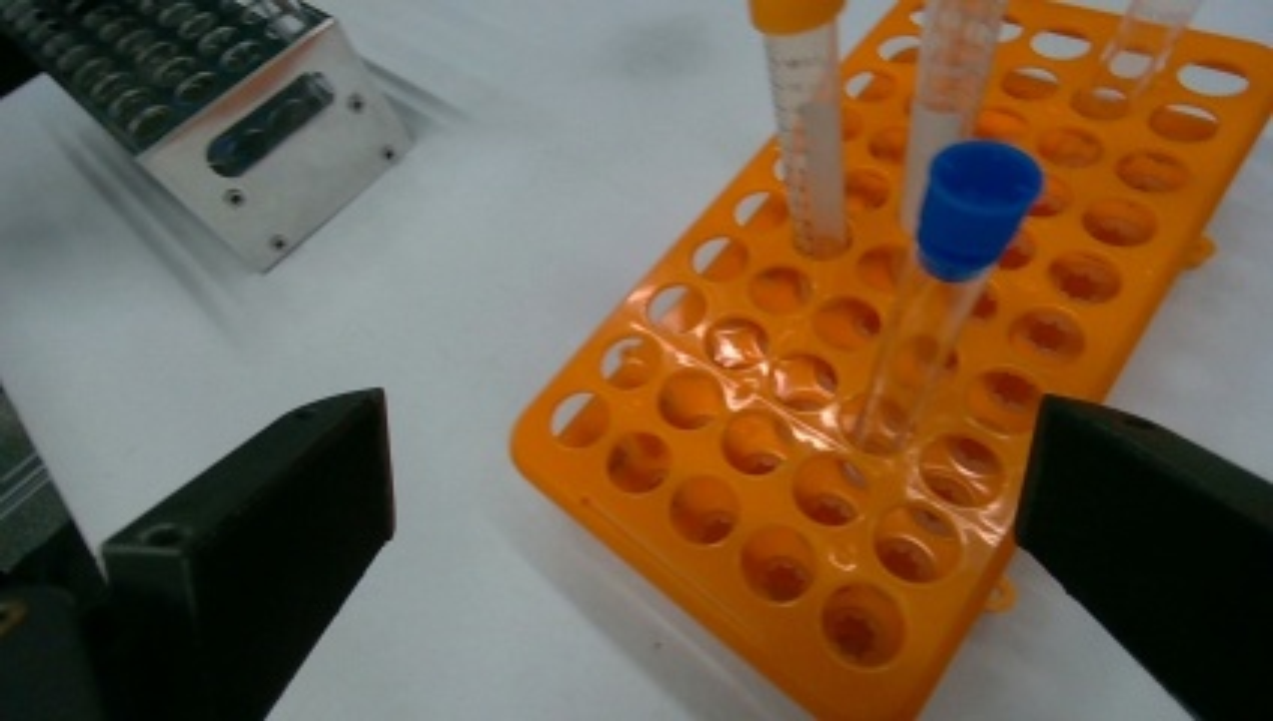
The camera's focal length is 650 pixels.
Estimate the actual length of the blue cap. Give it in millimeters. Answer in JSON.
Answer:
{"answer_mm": 22}
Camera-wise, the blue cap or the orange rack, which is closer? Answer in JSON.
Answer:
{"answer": "blue cap"}
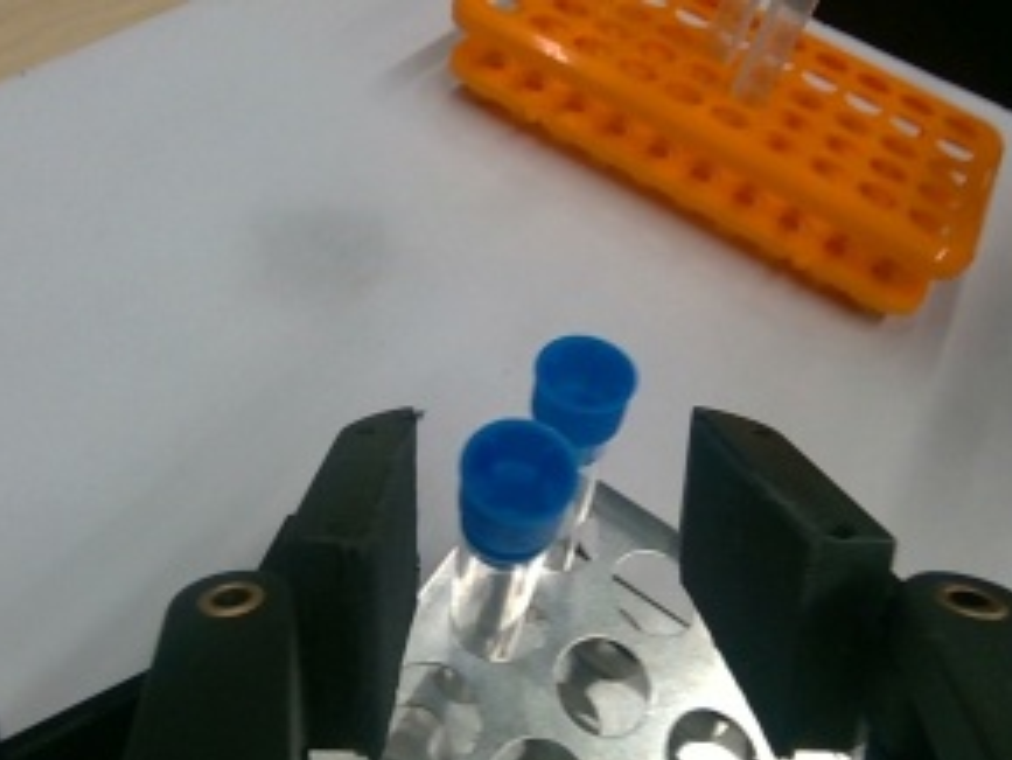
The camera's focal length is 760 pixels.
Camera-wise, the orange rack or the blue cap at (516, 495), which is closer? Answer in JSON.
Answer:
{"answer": "blue cap"}
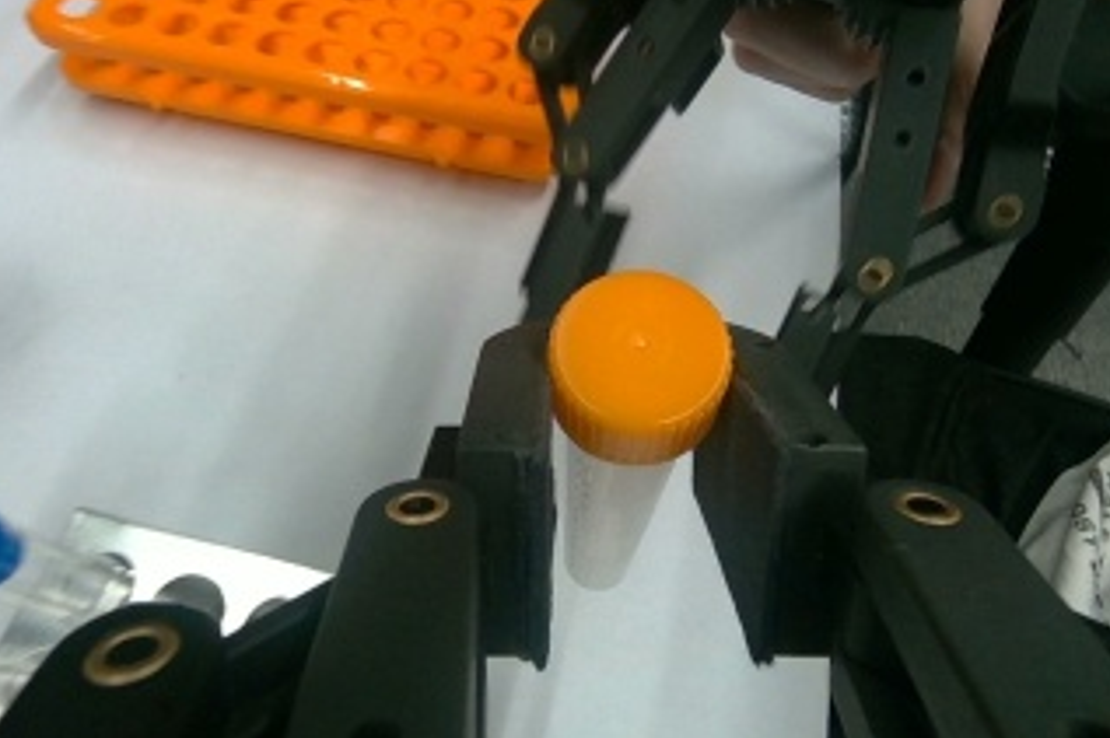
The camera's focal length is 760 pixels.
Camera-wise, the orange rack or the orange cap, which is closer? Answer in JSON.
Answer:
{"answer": "orange cap"}
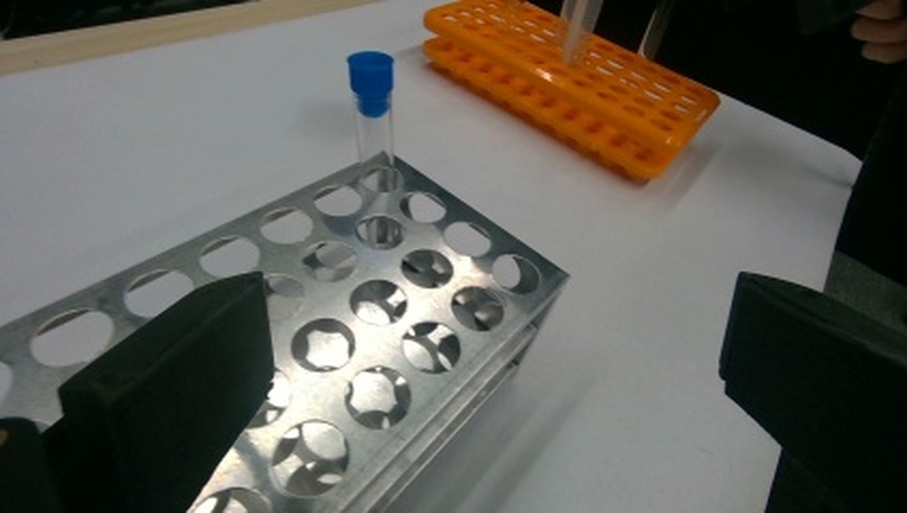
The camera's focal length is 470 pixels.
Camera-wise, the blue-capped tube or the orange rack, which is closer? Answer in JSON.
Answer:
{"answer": "blue-capped tube"}
